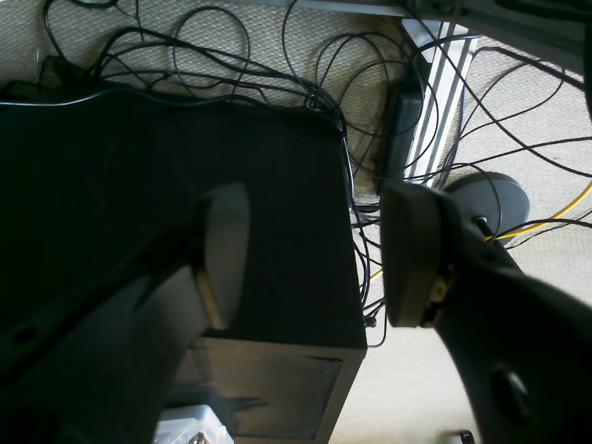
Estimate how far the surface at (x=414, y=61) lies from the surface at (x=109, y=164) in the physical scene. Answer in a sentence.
distance from the surface at (x=109, y=164) to the surface at (x=414, y=61) is roughly 37.0 cm
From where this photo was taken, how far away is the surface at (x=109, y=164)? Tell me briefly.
The depth at the surface at (x=109, y=164) is 32.8 cm.
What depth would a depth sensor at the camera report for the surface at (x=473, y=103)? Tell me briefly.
The depth of the surface at (x=473, y=103) is 44.7 cm.
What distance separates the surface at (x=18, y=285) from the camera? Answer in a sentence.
The camera sees the surface at (x=18, y=285) at a depth of 24.1 cm.
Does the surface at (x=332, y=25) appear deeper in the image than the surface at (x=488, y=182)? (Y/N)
N
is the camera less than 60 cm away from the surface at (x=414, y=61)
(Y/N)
Y
